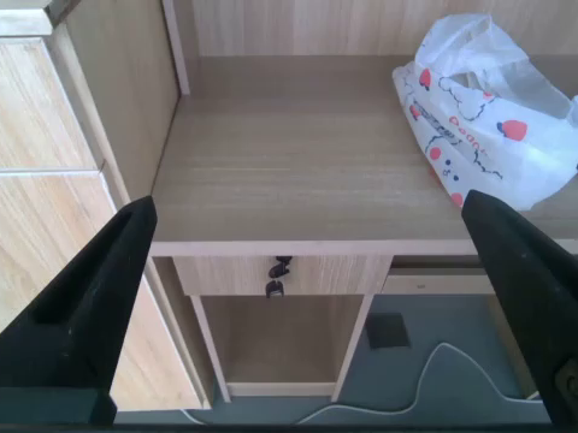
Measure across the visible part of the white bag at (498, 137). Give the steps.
True size ≈ 23.4 cm
Edges: (417, 51), (552, 194)
Size in the image = sqrt((552 - 417)^2 + (194 - 51)^2) = 197 px
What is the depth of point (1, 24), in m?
0.268
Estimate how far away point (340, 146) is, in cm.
55.0
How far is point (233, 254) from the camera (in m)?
0.457
